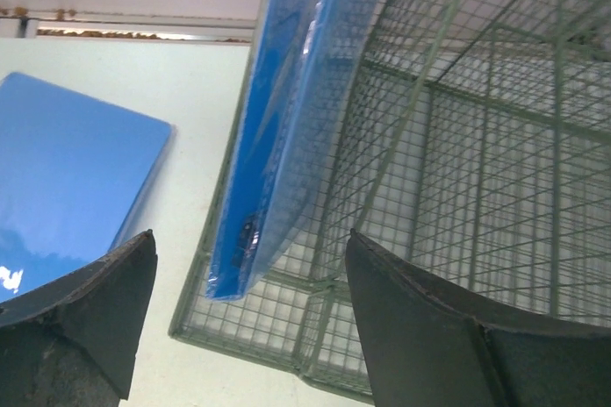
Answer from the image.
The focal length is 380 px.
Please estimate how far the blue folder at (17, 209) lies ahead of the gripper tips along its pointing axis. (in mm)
103 millimeters
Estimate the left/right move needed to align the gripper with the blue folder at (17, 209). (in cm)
19.0 centimeters to the left
